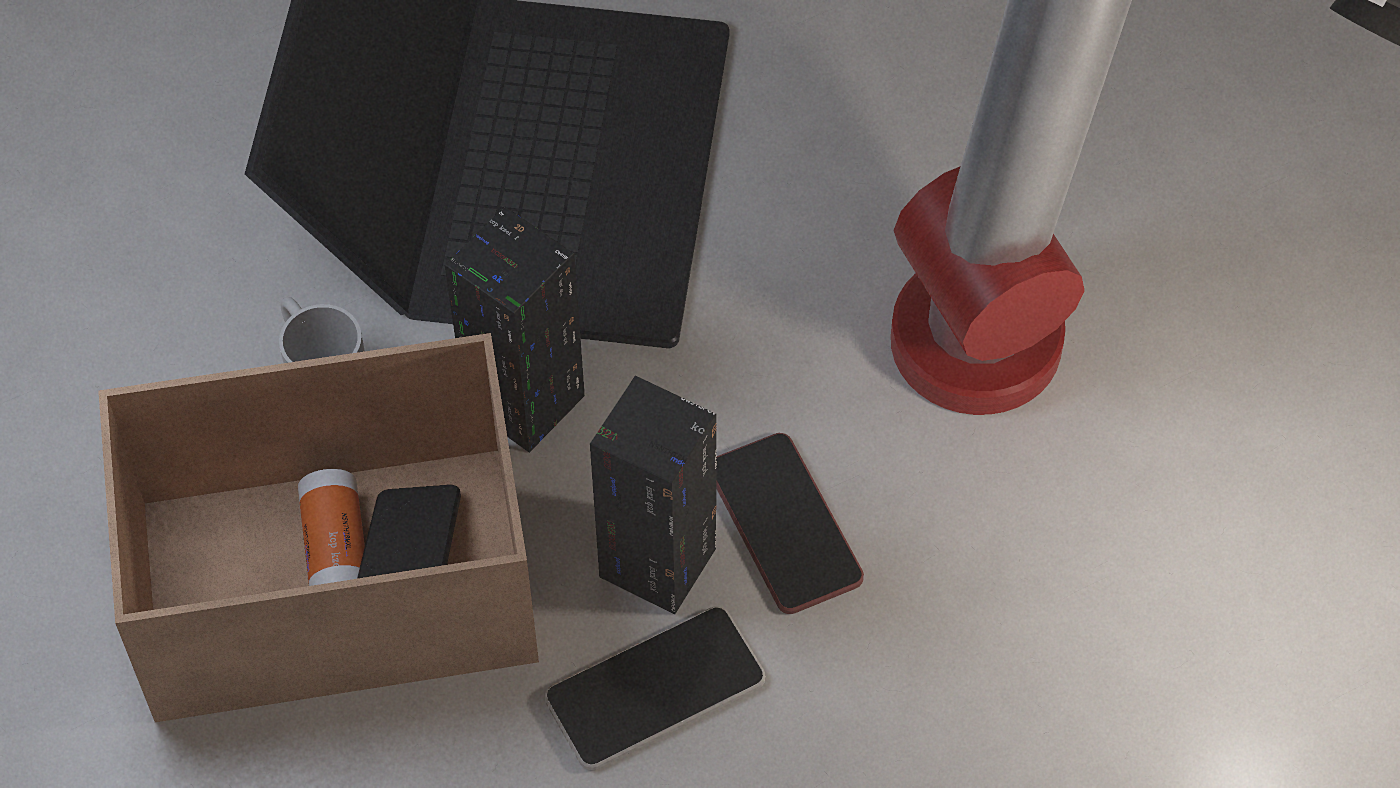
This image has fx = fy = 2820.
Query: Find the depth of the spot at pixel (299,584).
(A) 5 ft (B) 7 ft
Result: B
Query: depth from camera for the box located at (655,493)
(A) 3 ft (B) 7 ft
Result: B
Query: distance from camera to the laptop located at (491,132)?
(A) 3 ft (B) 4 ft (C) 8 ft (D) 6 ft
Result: C
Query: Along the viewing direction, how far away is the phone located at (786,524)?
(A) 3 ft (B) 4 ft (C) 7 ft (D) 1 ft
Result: C
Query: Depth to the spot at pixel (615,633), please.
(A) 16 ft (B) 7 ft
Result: B
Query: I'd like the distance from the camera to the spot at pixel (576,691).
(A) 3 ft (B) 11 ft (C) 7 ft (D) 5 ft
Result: C
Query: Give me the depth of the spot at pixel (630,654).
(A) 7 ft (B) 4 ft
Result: A
